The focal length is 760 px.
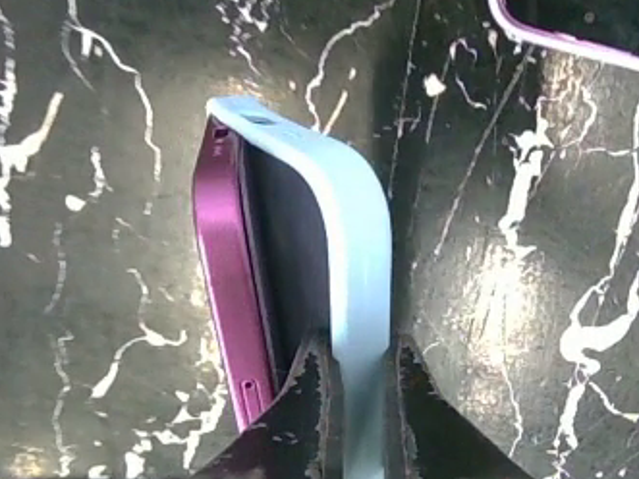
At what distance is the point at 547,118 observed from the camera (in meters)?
0.235

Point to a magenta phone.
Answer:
[226,267]

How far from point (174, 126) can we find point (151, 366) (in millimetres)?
94

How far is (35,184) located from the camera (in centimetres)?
28.3

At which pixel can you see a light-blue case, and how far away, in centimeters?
(356,267), 12.2 centimeters

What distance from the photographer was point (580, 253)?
245mm

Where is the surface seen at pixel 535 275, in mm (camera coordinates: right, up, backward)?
(73, -12, -251)

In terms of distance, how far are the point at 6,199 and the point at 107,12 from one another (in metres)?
0.081

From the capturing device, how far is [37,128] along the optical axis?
0.904 feet

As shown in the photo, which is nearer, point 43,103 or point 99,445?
point 43,103

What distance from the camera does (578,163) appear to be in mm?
237

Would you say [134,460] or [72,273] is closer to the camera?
[72,273]

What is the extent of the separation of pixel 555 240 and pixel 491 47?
66mm

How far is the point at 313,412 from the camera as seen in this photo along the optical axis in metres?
0.103

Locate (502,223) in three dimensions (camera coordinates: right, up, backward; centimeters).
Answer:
(6.1, 0.5, -24.8)

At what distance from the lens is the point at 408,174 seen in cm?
25.1

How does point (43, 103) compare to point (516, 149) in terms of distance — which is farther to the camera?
point (43, 103)

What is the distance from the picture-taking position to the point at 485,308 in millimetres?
258

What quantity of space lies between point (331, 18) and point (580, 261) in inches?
4.47
